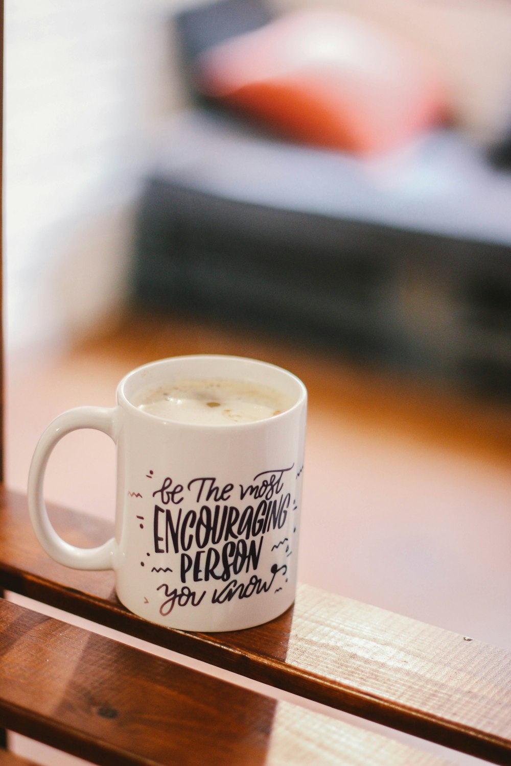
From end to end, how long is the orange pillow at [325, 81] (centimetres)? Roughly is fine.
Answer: 38 centimetres.
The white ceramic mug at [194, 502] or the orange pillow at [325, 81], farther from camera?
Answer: The orange pillow.
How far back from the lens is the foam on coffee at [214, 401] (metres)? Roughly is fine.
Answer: 0.59 metres.
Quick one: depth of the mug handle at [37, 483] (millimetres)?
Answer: 558 millimetres.
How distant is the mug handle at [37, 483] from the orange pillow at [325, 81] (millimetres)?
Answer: 1417 millimetres.
